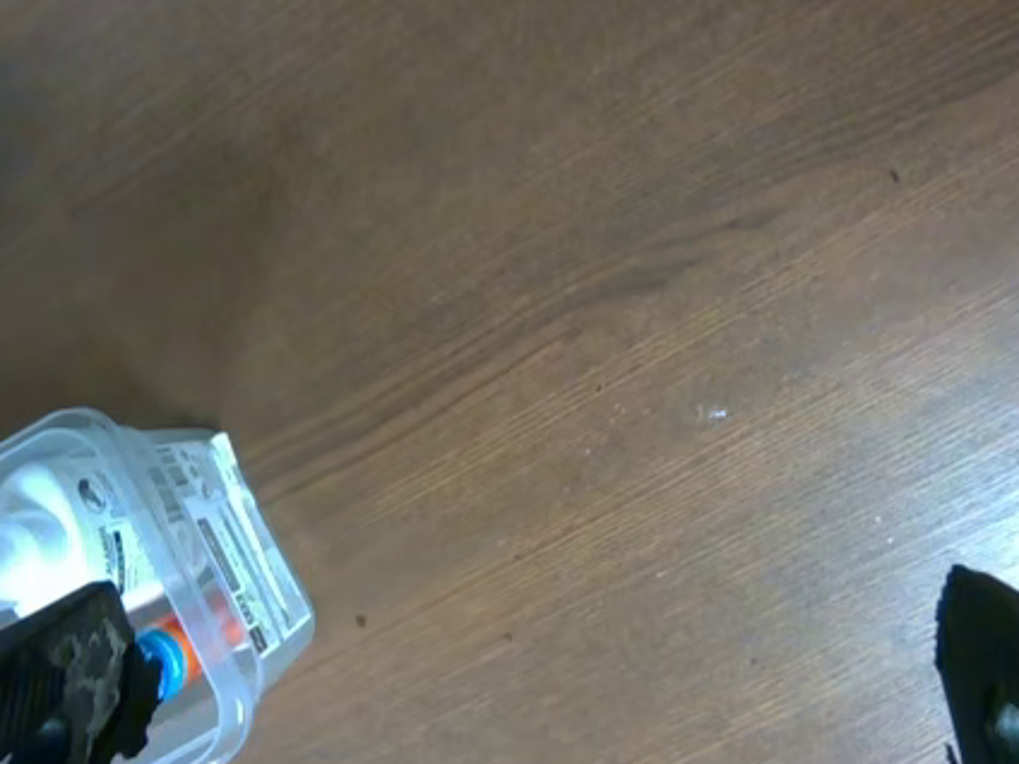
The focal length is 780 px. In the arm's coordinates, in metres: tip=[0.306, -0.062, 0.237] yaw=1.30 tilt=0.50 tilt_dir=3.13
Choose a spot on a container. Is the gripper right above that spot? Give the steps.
Container: pixel (94, 500)
Where the gripper would land: (583, 454)
Gap right in the picture: about -0.169 m
Gap up in the picture: about -0.014 m
Picture right, in the arm's axes = (cos(yaw), sin(yaw)) = (cos(1.30), sin(1.30)) = (0.267, 0.964)
Picture up, in the arm's axes = (-sin(yaw), cos(yaw)) = (-0.964, 0.267)
Move = gap right * picture right + gap up * picture up = -0.169 * (0.267, 0.964) + (-0.014) * (-0.964, 0.267) = (-0.032, -0.167) m
New position = tip + move = (0.306, -0.062) + (-0.032, -0.167) = (0.274, -0.229) m
Distance to move = sqrt((-0.032)^2 + (-0.167)^2) = 0.170 m
Lined up (within 0.02 m)? 0.170 >= 0.02, so no
